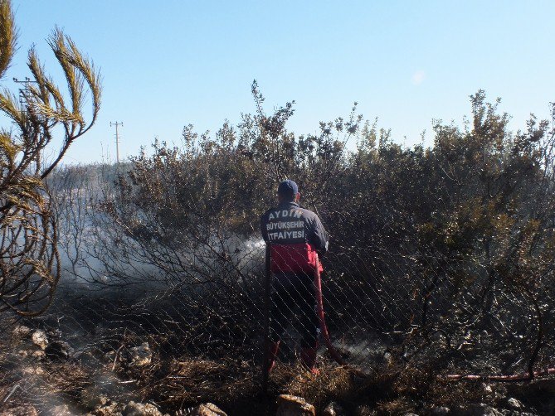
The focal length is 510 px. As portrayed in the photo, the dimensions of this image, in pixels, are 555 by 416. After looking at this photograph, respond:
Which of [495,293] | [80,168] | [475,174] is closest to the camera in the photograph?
[495,293]

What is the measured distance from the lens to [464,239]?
4.26 m

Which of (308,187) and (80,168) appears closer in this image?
(308,187)

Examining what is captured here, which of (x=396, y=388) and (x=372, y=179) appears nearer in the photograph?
(x=396, y=388)

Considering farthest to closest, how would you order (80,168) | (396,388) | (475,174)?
(80,168) > (475,174) > (396,388)

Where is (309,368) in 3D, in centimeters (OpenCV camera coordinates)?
(25, 130, 409)

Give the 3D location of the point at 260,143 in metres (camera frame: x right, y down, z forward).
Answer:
(-0.23, -0.85, 6.65)

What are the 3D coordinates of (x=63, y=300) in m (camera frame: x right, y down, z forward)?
(-2.65, 1.14, 6.25)

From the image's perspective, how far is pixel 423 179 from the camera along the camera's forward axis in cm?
663

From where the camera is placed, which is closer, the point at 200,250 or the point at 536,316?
the point at 536,316

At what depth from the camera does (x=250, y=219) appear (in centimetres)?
678

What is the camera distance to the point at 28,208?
2.88 metres

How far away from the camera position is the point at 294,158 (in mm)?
6719

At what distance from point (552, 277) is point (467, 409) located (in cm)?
144

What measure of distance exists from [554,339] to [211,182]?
464 centimetres

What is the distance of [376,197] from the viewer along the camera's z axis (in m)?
6.53

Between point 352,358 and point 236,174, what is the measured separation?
3.53 meters

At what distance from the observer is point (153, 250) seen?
6085 mm

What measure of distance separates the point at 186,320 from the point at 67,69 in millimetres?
2943

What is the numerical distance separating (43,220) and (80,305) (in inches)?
140

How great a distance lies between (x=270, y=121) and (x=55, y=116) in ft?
12.9

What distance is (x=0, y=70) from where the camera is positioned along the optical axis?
8.56ft

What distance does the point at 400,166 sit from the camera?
7.06 metres
